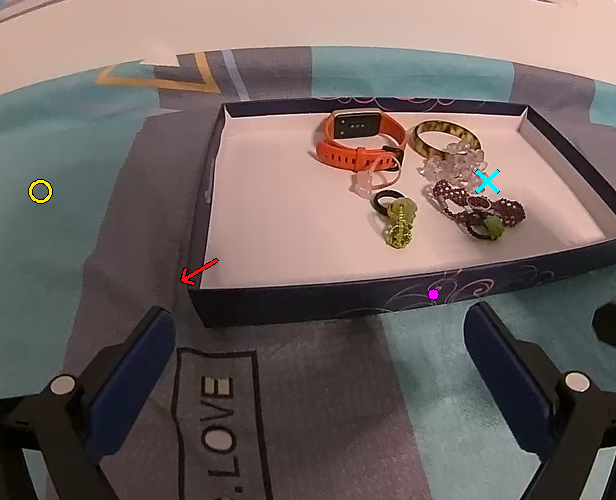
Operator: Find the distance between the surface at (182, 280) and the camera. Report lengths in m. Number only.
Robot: 0.190
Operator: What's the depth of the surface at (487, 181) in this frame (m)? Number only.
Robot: 0.244
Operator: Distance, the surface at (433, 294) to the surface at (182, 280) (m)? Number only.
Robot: 0.132
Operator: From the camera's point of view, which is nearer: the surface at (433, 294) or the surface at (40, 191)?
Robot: surface at (433, 294)
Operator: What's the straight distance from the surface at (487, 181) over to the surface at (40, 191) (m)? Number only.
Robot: 0.362
